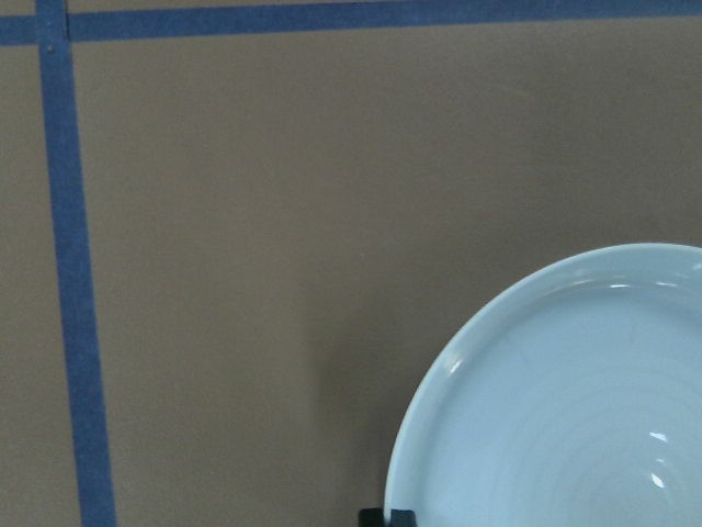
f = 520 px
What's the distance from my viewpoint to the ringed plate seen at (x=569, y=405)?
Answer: 17.4 centimeters
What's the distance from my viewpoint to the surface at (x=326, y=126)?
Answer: 18.1 centimeters
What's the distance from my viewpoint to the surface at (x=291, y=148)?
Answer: 17.9 centimeters
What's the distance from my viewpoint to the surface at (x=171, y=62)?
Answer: 17.5 centimeters
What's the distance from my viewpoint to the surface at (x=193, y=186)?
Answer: 17.3 centimeters
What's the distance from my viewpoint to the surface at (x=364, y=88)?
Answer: 18.4 centimeters
